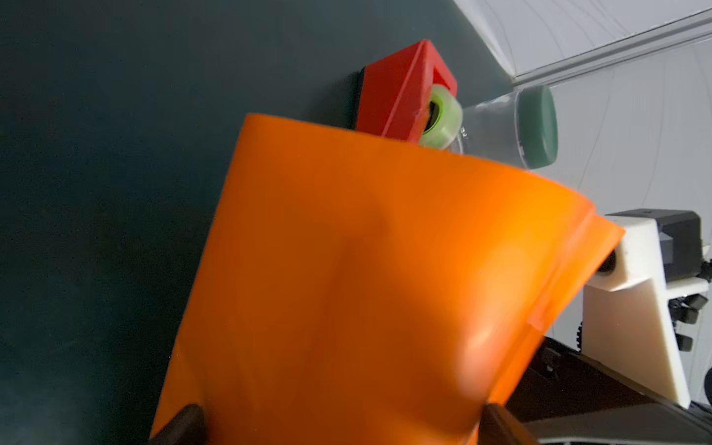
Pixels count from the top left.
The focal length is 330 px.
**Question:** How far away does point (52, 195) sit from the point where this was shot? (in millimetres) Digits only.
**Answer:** 134

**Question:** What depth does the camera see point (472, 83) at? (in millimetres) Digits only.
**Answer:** 526

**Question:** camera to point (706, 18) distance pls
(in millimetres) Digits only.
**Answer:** 546

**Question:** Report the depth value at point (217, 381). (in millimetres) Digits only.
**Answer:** 88

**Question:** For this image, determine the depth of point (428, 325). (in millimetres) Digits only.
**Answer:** 76

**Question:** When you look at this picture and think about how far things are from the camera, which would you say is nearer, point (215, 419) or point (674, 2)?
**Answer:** point (215, 419)

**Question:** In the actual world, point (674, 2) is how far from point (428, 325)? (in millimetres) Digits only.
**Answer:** 724

